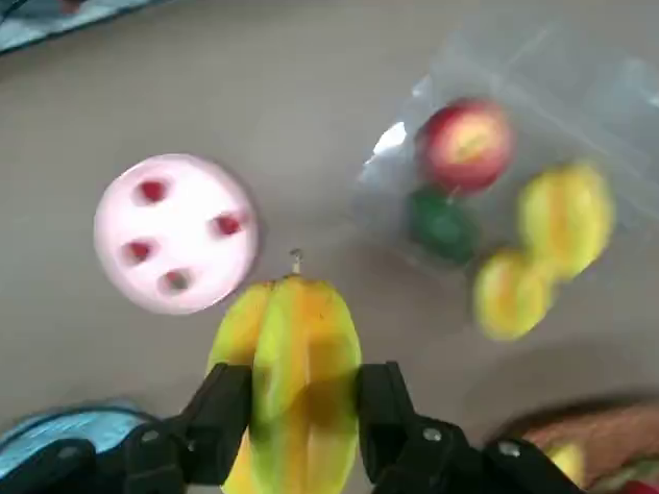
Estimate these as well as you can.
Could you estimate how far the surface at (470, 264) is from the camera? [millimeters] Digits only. 514
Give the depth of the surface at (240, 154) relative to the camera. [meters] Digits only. 0.507
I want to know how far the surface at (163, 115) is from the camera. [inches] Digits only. 19.8
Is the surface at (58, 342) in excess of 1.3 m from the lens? no
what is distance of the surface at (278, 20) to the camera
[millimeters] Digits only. 469
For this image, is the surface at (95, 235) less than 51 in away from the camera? yes
